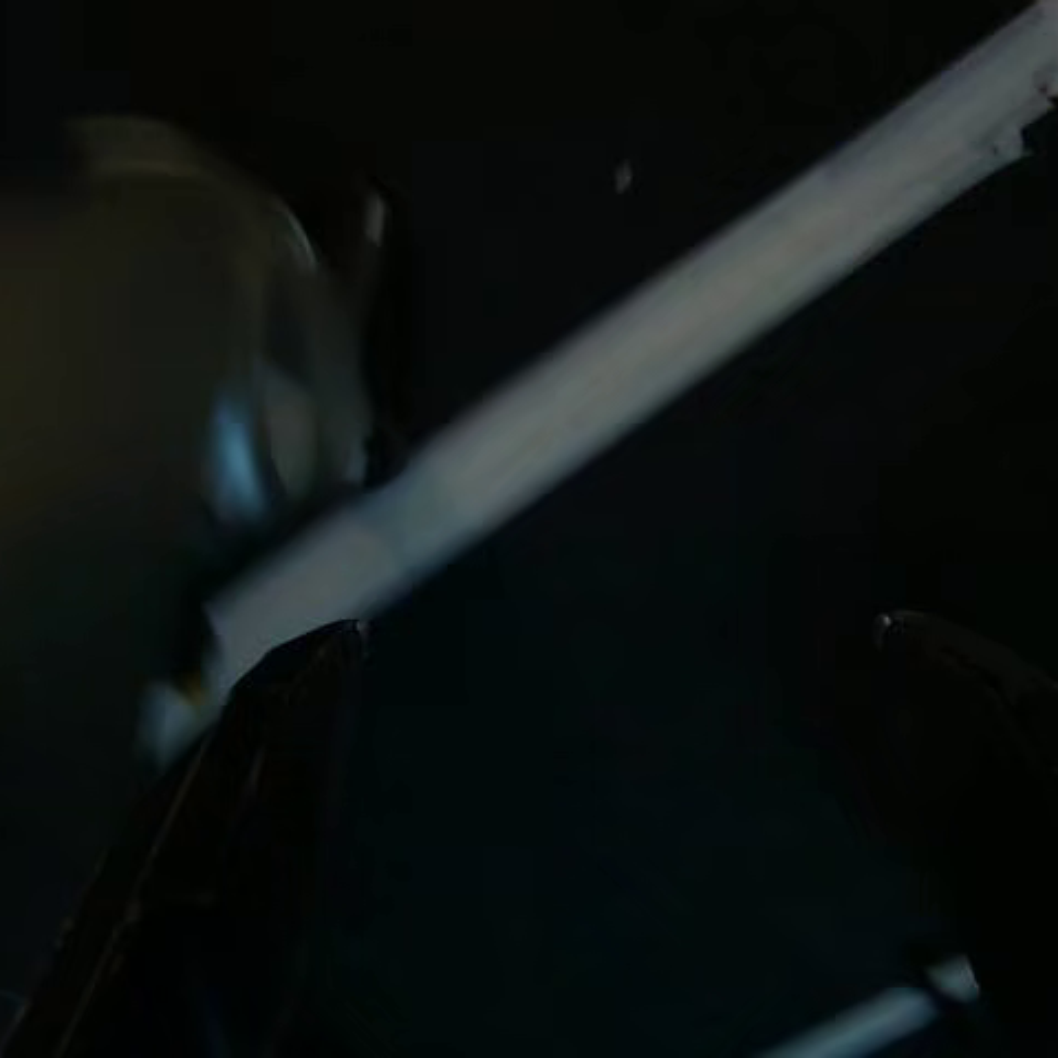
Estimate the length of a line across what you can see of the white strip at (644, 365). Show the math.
Real size ≈ 6.6 cm
Edge pixels: (607, 313), (668, 399)
Size in pixels = √((668 − 607)² + (399 − 313)²) = 105 px
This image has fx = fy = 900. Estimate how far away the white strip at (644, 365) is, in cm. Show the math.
Depth = focal length × real size ÷ size in pixels = 900 × 6.6 ÷ 105 = 56.6 cm
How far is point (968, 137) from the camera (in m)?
0.529
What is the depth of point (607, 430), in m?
0.569
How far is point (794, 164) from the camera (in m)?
0.537
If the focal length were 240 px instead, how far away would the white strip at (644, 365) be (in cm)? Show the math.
Depth = focal length × real size ÷ size in pixels = 240 × 6.6 ÷ 105 = 15.1 cm
